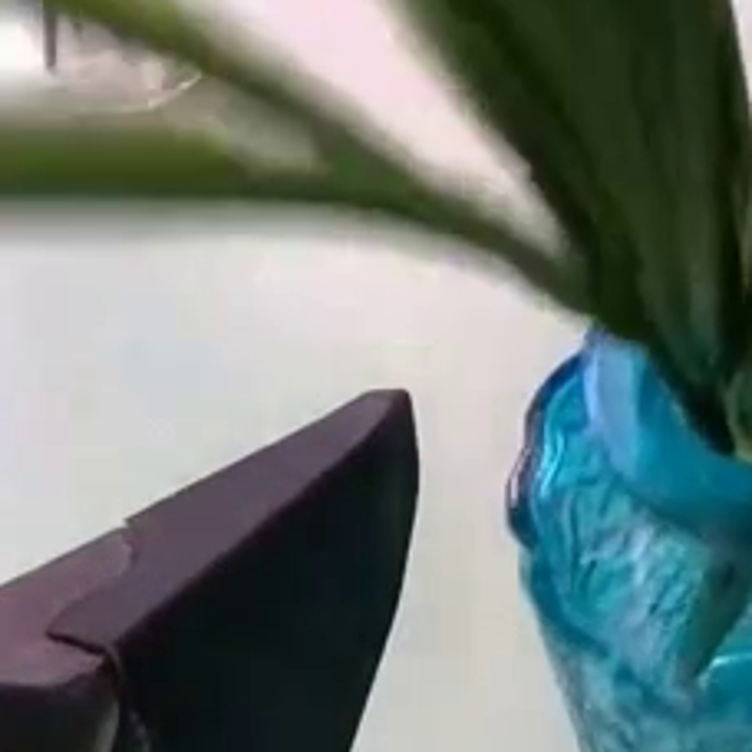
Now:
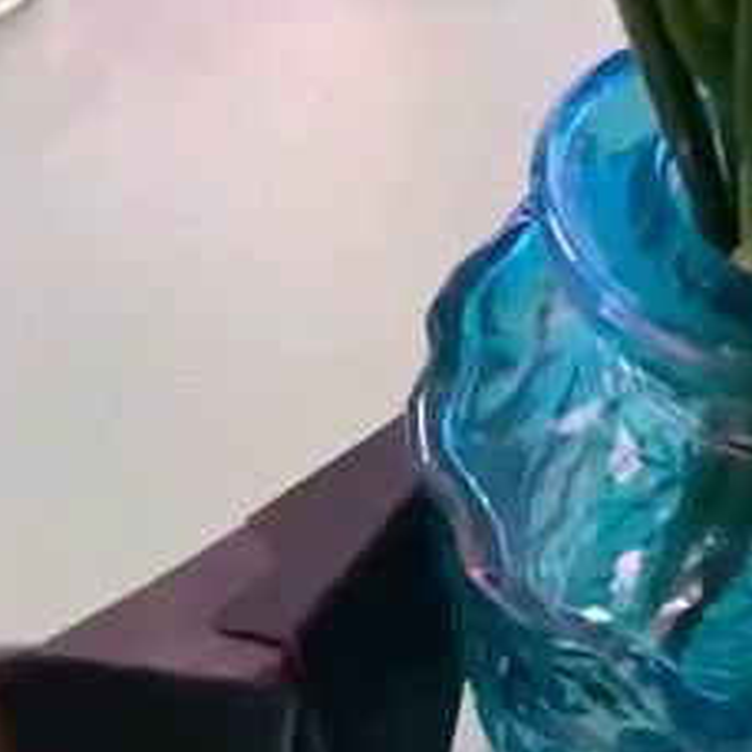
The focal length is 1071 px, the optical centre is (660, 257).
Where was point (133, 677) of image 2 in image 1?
on the gripper
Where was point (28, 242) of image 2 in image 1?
[213, 288]
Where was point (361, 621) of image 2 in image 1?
on the gripper
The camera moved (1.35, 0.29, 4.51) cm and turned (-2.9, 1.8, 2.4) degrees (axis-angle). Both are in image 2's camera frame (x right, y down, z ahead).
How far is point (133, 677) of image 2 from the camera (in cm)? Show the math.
In image 1: it moves with the camera, so can't triangulate
Depth ~ 4.6 cm
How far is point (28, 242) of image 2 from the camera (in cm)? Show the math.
In image 1: (213, 288)
Lens distortion: small
With the camera's turn undone = (213, 288) rotated by (2.9, -1.8, -2.4) degrees = (174, 253)
Disparity in x = 174 - 28 = 146 px
Pixels from centre = 174 - 660 = -486 px
Depth = (focal length * move right - pixels from centre * move ahead) / disparity = (1071 * 1.35 - (-486) * 4.51) / 146 = (1445.85 - (-2191.86)) / 146 = 3637.71 / 146 = 24.9 cm
